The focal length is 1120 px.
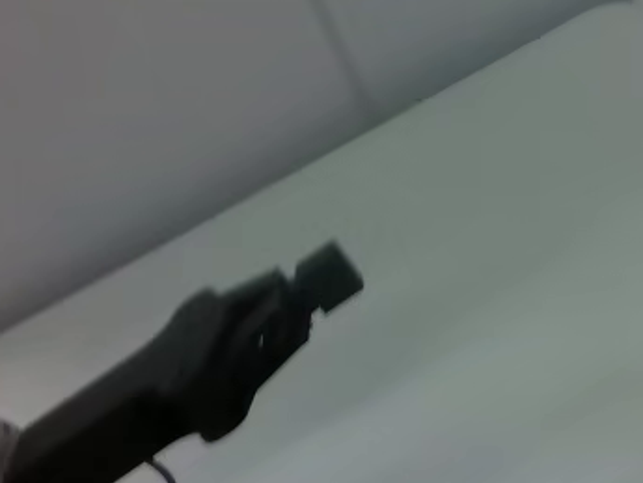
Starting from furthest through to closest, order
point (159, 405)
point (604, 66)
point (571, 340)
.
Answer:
point (604, 66) → point (571, 340) → point (159, 405)

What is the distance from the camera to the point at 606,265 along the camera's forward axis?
1.872 feet

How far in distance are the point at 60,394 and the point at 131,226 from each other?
0.142m

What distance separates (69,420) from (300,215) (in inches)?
14.11

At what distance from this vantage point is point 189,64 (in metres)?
0.727

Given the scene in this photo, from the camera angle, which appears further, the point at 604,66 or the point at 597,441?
the point at 604,66

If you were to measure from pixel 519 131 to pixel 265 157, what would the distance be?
181 millimetres

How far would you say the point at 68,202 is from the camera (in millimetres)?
754

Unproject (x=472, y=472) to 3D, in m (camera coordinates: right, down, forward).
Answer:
(0.068, 0.105, 0.503)

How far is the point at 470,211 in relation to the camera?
2.149ft

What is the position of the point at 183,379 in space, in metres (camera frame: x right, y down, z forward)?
(-0.046, 0.046, 0.379)

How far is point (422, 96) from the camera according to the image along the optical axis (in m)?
0.792

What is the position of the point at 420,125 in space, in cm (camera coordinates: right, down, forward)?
(6.5, -7.7, 75.0)

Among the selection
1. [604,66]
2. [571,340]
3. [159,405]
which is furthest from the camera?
[604,66]

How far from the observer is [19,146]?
72.3 cm

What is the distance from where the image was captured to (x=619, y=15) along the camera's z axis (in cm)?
75.0

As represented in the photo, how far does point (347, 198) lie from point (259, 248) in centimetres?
6.4

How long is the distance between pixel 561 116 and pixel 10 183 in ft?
1.134

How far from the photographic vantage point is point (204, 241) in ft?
2.455

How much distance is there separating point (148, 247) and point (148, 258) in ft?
0.104

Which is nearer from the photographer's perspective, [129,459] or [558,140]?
[129,459]

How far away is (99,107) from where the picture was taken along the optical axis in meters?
0.724
